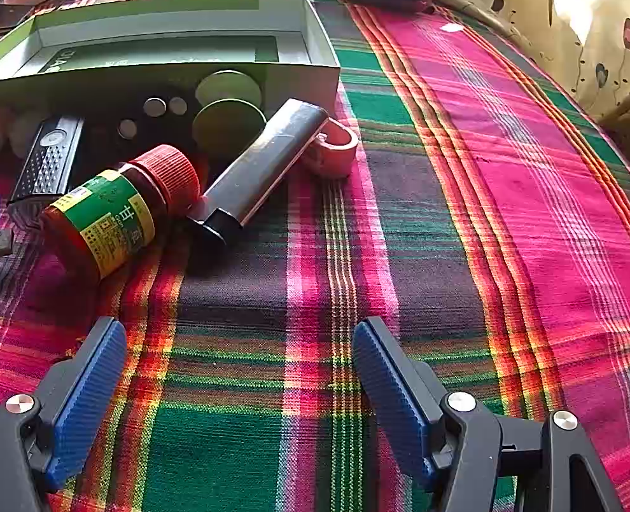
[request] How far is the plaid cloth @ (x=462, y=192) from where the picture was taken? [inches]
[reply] 7.3in
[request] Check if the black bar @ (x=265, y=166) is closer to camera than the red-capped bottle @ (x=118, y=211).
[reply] No
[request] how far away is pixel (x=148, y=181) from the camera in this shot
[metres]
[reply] 0.125m
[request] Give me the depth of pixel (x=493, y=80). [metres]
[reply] 0.295m
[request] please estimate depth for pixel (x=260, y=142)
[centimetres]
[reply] 15.5cm
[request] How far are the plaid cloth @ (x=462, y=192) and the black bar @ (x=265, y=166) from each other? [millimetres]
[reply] 101mm
